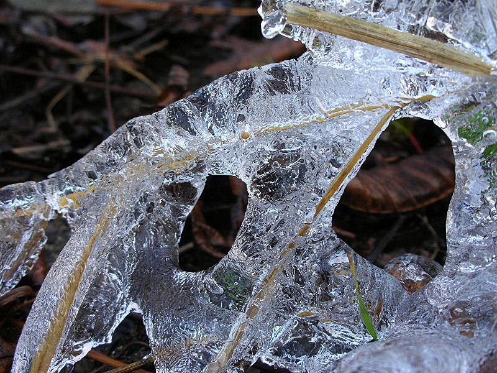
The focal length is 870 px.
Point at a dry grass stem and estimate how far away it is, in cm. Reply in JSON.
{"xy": [389, 38], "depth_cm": 26.3}
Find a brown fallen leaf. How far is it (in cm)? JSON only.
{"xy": [402, 184], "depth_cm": 35.2}
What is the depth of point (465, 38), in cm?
25.9
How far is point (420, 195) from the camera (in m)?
0.350
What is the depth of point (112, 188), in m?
0.290
